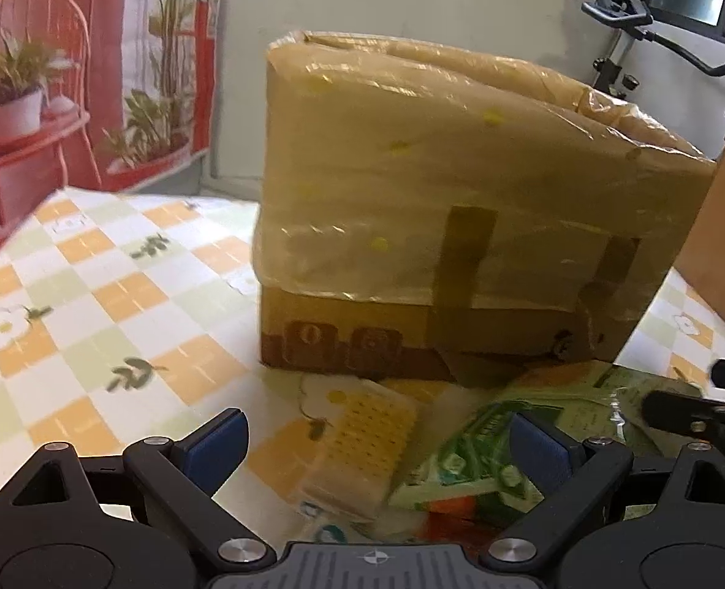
Query: Is it the spot at pixel [585, 53] or the spot at pixel [517, 337] that's closer to the camera? Reply in plain English.
Result: The spot at pixel [517, 337], by the look of it.
Query: At what distance from the camera does the small yellow dotted packet near [364, 445] appear in millimeters? Reply in plain English.
Result: Estimated at 277 mm.
Query: From where the camera is, is the spot at pixel [532, 233] the more distant one compared to the spot at pixel [118, 359]? True or false?
Result: False
Query: So how far away from us is the spot at pixel [687, 70] in this picture in millimeters? Reply in plain English.
Result: I'd say 1104 mm.
